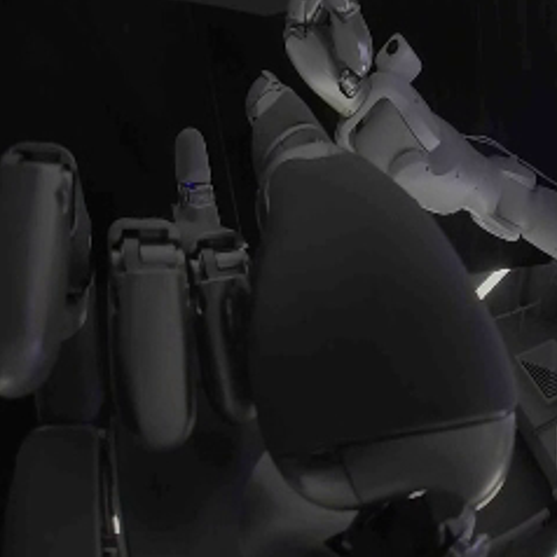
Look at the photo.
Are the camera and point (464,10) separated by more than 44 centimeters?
Yes

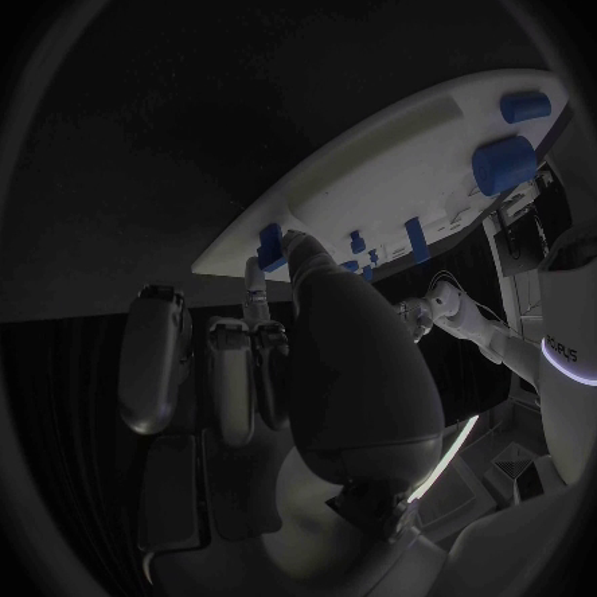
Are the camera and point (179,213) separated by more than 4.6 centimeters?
Yes

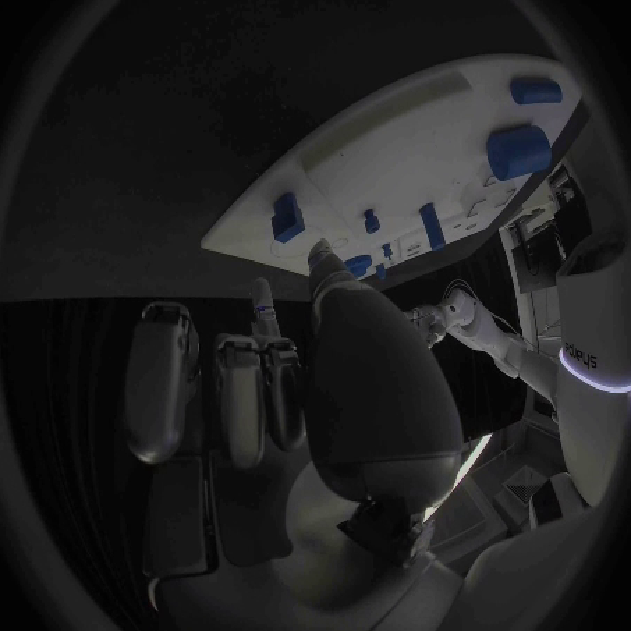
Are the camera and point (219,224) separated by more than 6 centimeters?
Yes

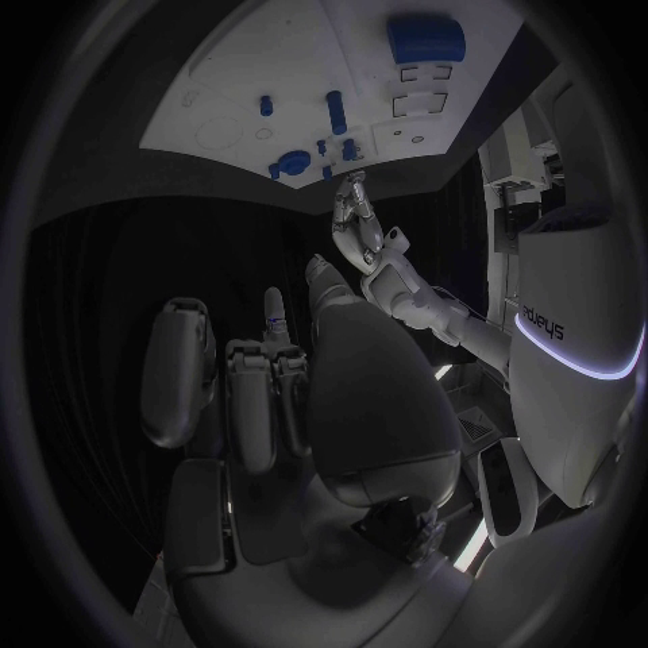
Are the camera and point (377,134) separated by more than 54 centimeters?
No

